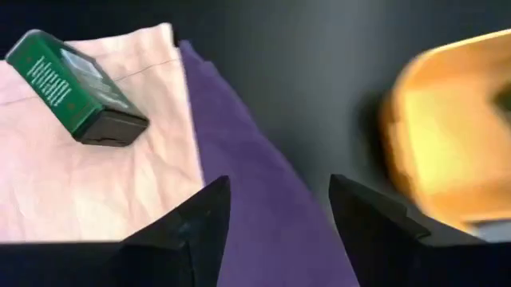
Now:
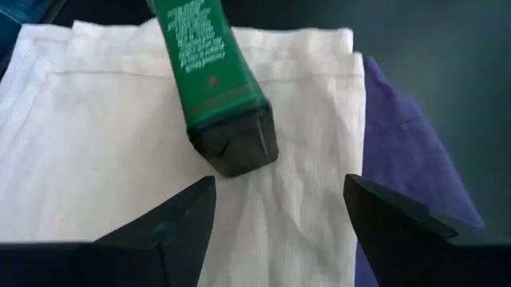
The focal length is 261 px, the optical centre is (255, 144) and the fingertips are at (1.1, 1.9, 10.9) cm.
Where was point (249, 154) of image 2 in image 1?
[123, 136]
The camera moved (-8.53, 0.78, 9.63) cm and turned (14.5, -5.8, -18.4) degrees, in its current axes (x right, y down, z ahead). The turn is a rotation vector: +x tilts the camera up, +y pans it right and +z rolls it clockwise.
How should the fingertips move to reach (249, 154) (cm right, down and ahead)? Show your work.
Same point in image 1: (123, 136)
Lens distortion: small
Corrected for the turn = (123, 136) rotated by (-14.5, 5.8, 18.4) degrees = (152, 165)
Disparity in x = 152 - 249 = -97 px
Pixels from centre = 152 - 255 = -103 px
Depth = (focal length · move right - pixels from centre · move ahead) / disparity = (261 · (-8.53) - (-103) · 9.63) / (-97) = (-2226.33 - (-991.89)) / (-97) = -1234.44 / (-97) = 12.7 cm
Right of the camera = (x - centre x) · depth / focal length = (249 - 255) · 12.7 / 261 = -0.3 cm
Down from the camera = (y - centre y) · depth / focal length = (154 - 144) · 12.7 / 261 = 0.5 cm
Offset = (right, down, depth) - fingertips = (-0.3, 0.5, 12.7) - (1.1, 1.9, 10.9) = (-1.4, -1.4, 1.8) cm
Between the fingers? no
